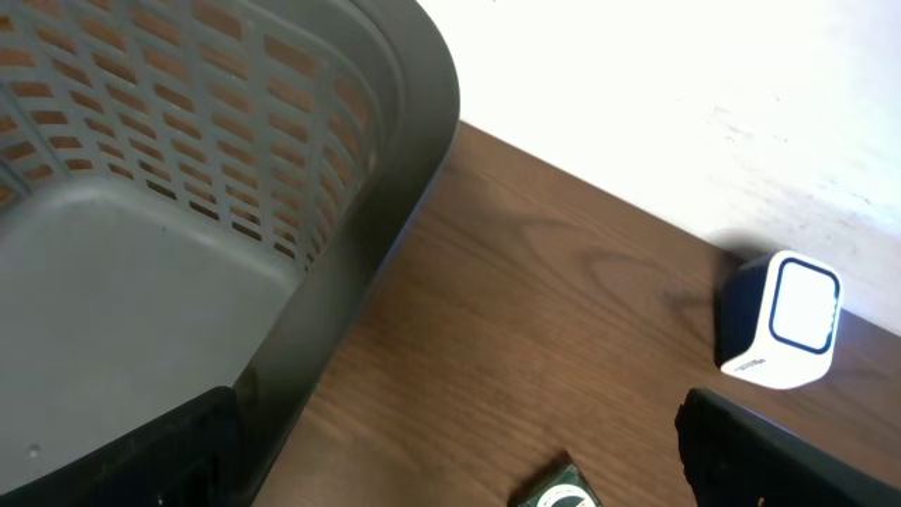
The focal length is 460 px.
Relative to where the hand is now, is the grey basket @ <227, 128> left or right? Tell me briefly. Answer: left
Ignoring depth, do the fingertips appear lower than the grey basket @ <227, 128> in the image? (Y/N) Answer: Y.
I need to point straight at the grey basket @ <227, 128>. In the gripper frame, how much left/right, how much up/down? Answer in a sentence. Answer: It's 128 millimetres left and 23 millimetres up.
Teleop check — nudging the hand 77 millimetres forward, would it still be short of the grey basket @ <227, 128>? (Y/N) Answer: Y.
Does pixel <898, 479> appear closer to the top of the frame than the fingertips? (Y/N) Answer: N.
